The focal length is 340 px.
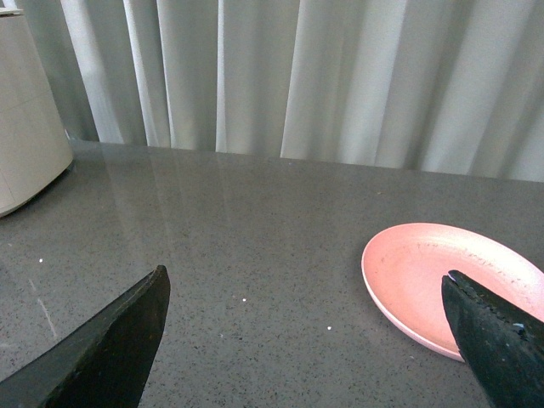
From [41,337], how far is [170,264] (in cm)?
16.2

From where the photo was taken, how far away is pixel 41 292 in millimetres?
415

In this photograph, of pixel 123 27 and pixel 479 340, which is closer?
pixel 479 340

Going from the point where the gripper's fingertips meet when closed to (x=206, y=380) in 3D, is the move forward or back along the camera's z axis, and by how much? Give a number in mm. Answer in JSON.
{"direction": "forward", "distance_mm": 218}

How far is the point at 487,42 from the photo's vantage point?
575 millimetres

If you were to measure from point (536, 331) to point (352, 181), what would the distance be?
2.057 feet

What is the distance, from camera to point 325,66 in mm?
649

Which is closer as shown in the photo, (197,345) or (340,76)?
(197,345)

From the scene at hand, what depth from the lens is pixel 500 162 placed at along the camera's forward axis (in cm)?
70.3

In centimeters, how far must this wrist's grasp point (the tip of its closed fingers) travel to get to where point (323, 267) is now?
36.7

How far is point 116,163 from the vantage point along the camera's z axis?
2.456 feet

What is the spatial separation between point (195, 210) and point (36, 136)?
0.299 meters

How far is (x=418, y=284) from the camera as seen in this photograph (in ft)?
1.404

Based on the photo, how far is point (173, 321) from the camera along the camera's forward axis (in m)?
0.379

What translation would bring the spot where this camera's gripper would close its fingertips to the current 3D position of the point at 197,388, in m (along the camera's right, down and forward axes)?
(-0.078, 0.145, 0.212)

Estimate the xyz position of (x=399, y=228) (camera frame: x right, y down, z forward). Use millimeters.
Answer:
(187, 28, 495)

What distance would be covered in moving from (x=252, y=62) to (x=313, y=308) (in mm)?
492

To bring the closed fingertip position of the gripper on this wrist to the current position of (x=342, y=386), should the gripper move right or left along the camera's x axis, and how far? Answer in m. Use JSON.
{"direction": "right", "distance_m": 0.057}

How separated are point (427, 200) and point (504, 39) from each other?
294 mm

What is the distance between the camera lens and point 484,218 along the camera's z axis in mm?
565

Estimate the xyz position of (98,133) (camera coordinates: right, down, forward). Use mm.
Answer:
(-433, -188, 843)

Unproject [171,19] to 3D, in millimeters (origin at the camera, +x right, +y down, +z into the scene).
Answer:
(-186, -352, 624)

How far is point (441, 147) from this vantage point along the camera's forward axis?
0.696 meters

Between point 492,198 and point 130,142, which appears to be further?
point 130,142

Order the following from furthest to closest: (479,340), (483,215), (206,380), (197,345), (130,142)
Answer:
1. (130,142)
2. (483,215)
3. (197,345)
4. (206,380)
5. (479,340)

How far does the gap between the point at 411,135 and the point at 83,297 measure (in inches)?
25.38

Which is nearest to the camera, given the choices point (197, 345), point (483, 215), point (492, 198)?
point (197, 345)
